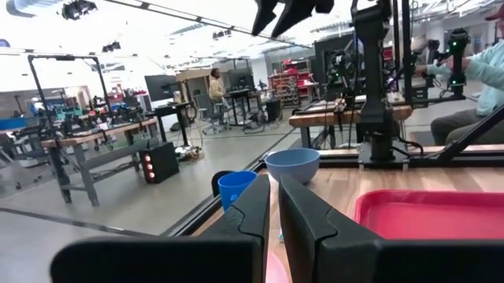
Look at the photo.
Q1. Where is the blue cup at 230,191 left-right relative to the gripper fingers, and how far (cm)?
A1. Estimate: 5.9 cm left.

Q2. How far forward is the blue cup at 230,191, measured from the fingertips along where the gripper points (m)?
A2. 0.357 m in the pointing direction.

